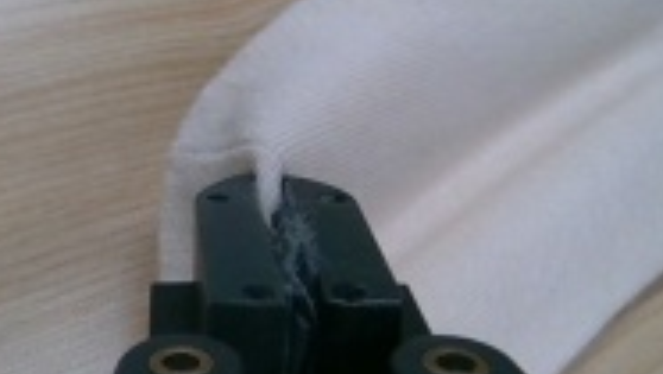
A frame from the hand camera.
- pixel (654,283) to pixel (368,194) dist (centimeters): 6.4
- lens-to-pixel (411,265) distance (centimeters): 13.4
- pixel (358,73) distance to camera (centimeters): 13.2
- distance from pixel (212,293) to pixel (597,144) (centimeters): 11.2
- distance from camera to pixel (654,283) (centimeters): 16.1
